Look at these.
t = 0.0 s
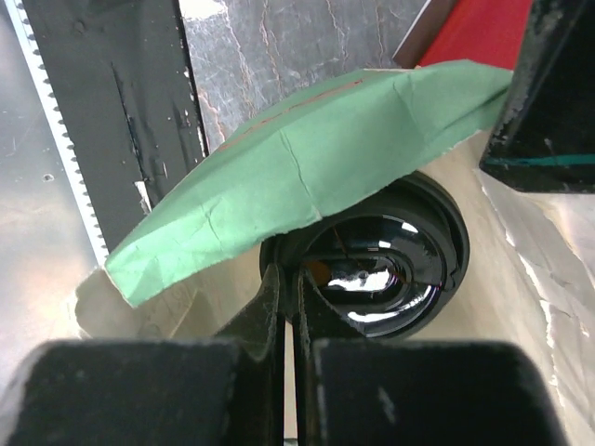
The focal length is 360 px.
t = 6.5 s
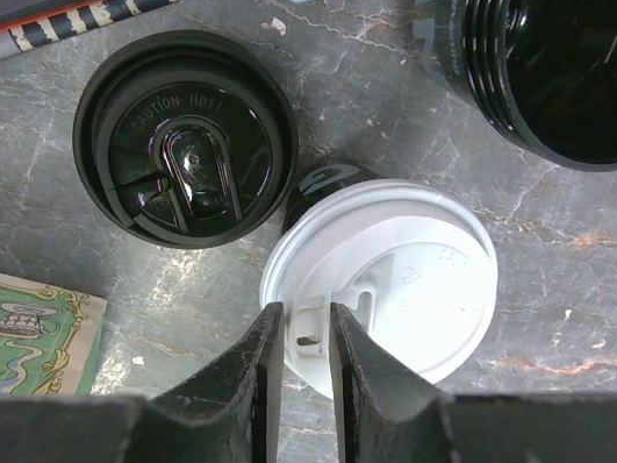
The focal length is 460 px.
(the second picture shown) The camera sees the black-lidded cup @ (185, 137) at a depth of 6.9 inches.
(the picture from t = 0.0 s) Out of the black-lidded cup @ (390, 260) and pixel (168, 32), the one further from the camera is pixel (168, 32).
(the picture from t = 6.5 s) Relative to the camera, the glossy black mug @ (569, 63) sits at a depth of 7.4 inches.
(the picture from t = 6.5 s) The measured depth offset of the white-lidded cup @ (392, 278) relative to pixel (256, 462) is 2.3 inches.
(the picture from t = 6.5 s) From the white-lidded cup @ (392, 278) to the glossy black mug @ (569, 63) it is 4.8 inches.
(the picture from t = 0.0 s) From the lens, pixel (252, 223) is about 3.8 inches away.
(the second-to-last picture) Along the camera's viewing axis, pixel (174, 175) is 13.2 inches out.
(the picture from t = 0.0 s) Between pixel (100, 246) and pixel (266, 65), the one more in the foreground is pixel (266, 65).
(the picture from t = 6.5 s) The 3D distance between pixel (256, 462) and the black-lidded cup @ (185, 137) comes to 4.8 inches.
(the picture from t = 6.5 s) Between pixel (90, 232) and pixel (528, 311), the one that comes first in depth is pixel (90, 232).
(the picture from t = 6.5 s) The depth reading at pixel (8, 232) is 9.1 inches.
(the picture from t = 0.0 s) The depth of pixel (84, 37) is 11.4 inches.
